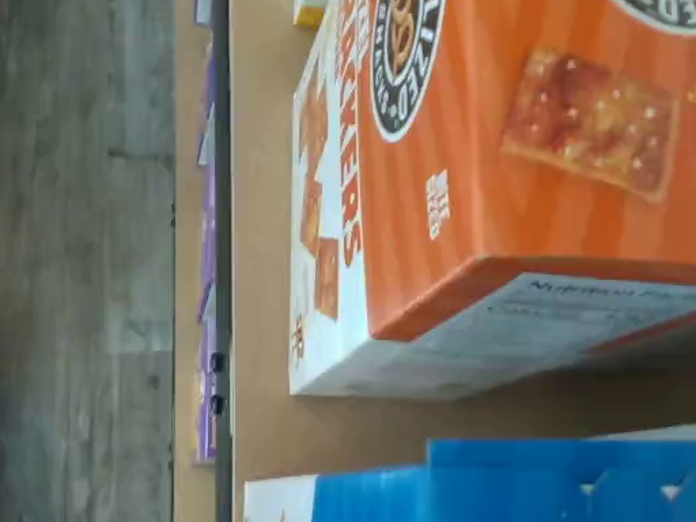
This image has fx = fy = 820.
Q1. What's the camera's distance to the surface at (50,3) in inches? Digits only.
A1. 44.6

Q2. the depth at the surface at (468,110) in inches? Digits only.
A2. 6.2

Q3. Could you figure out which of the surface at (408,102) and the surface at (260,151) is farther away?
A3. surface at (260,151)

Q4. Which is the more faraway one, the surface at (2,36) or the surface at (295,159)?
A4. surface at (2,36)

